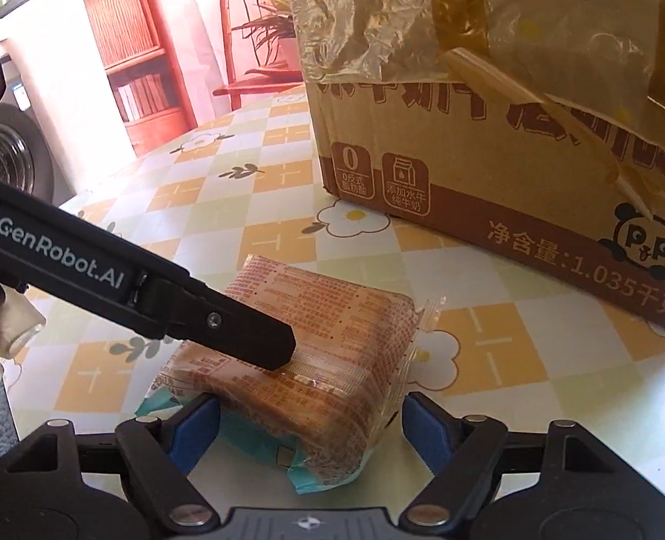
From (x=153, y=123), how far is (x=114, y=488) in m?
0.991

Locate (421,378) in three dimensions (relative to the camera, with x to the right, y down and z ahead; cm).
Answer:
(4.2, 5.0, 18.2)

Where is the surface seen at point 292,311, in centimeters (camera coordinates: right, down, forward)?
(-1.5, 1.5, 15.0)

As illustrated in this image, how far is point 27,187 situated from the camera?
1071 mm

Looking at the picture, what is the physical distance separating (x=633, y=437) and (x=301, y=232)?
24.6cm

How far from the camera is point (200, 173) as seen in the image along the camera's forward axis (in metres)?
0.405

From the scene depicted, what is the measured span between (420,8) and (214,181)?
268mm

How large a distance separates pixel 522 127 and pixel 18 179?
4.780ft

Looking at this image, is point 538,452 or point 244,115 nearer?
point 538,452

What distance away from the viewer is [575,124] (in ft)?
0.519

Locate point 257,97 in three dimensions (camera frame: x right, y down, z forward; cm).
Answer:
(-17.7, -42.5, 91.8)

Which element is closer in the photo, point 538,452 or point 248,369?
point 538,452

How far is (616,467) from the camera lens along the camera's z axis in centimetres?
6.0

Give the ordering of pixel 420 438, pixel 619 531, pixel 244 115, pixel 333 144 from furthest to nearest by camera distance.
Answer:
pixel 244 115
pixel 333 144
pixel 420 438
pixel 619 531

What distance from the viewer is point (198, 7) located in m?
0.752

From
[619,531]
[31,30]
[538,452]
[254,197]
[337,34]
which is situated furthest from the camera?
[31,30]

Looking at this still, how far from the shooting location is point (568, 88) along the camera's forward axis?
0.490 ft

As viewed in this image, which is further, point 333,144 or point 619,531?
point 333,144

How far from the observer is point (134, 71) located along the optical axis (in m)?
0.829

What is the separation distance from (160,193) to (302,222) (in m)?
0.184

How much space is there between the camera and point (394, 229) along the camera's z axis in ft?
0.909

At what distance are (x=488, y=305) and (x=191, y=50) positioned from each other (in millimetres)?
915

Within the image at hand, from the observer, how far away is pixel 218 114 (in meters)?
0.936
